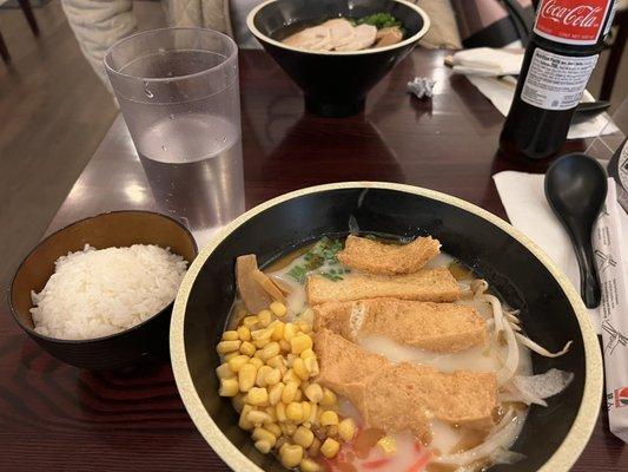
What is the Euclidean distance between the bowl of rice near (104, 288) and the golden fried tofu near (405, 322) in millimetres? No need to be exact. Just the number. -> 159
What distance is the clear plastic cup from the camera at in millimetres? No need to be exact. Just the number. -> 421
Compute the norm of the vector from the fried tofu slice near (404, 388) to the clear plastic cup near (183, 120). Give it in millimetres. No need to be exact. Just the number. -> 215
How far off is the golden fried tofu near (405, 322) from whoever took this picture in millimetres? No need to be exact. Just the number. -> 345
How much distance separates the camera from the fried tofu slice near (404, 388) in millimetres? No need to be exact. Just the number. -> 317
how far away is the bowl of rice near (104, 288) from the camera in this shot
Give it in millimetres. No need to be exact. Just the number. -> 359
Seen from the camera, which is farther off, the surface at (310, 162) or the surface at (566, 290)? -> surface at (310, 162)
